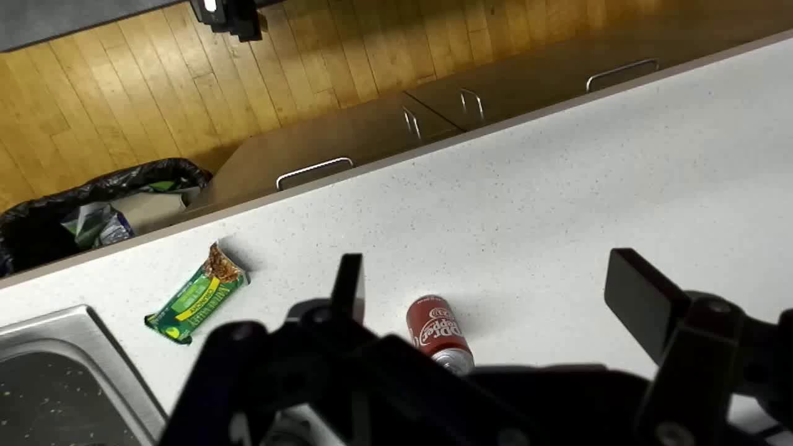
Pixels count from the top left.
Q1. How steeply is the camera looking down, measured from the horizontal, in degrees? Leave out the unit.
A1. 67

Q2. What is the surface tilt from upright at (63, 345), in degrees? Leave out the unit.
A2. 83

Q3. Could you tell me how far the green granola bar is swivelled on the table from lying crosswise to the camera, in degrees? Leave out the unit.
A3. 45

